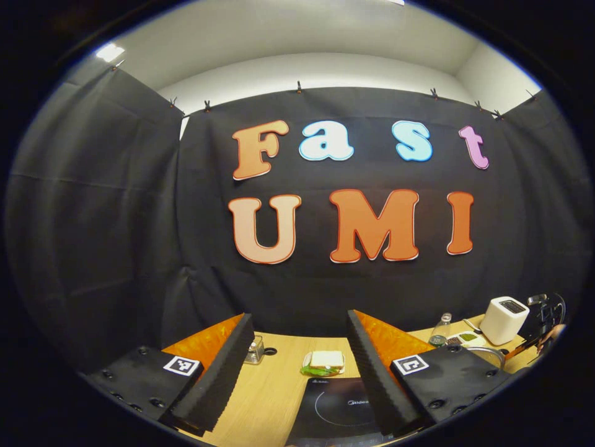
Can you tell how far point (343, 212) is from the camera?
Roughly 70.0 centimetres
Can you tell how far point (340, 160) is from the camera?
Roughly 70.5 centimetres
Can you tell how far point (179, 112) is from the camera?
Roughly 81.3 centimetres
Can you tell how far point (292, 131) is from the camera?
Roughly 74.9 centimetres
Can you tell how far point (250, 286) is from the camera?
Roughly 79.1 centimetres
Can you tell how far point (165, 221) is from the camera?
Roughly 75.9 centimetres
